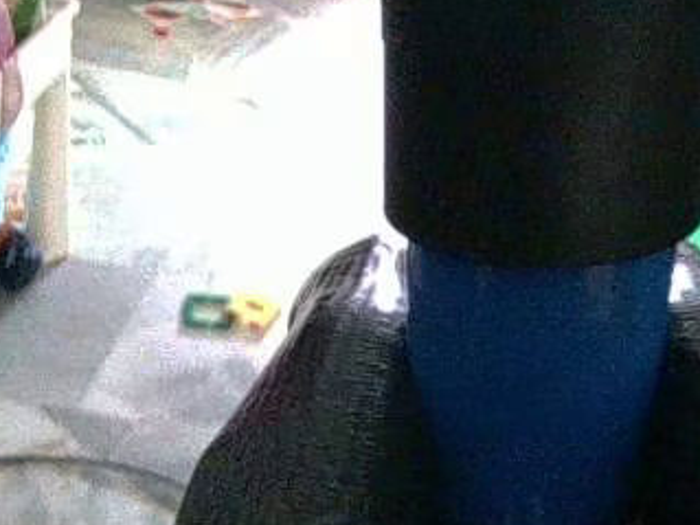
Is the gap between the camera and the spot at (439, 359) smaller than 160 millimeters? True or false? true
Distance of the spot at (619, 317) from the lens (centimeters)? around 6.2 centimeters
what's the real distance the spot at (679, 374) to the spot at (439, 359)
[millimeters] around 19 millimeters
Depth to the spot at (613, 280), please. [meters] around 0.061 meters
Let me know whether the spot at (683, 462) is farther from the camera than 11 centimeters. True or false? false
